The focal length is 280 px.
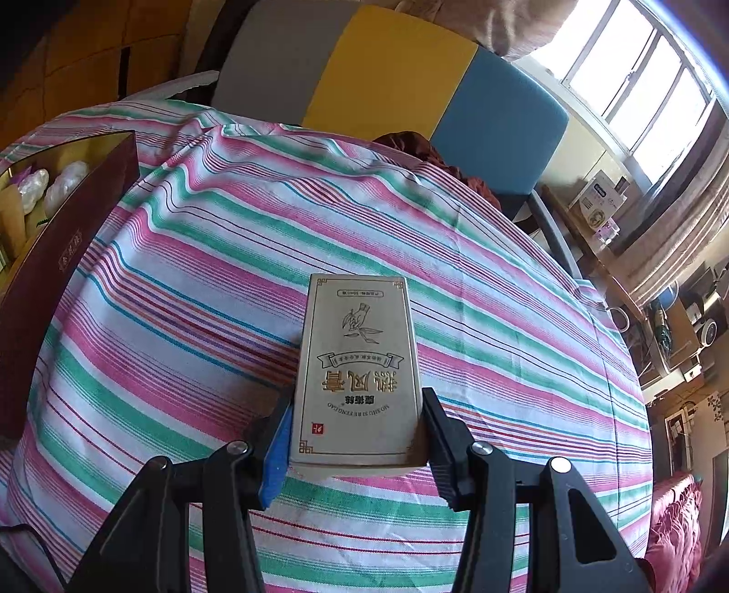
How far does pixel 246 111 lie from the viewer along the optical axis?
2.236 ft

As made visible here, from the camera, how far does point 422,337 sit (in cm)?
21.6

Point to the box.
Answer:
(69, 237)

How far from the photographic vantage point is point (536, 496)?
0.203 feet

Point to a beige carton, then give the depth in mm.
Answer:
(358, 370), 116 mm

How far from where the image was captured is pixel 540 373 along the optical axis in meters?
0.251

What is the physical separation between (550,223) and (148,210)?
34.10 inches

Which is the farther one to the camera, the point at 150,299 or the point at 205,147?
the point at 205,147

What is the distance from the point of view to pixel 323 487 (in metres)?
0.131

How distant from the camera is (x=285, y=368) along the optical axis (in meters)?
0.162

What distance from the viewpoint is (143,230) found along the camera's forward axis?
165 millimetres

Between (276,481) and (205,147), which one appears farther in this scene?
(205,147)

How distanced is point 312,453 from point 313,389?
0.026 metres

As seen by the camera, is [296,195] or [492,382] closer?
[492,382]

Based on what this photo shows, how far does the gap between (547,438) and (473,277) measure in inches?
7.45

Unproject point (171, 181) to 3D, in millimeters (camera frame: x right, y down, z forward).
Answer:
(-169, -124, 188)

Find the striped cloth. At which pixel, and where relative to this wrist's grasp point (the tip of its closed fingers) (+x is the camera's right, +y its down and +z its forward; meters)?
(501, 319), offset (0.150, -0.035, 0.140)

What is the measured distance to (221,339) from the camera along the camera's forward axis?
15.5 centimetres

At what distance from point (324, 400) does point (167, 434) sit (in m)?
0.091

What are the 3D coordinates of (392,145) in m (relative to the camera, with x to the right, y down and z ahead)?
(0.068, -0.350, 0.486)
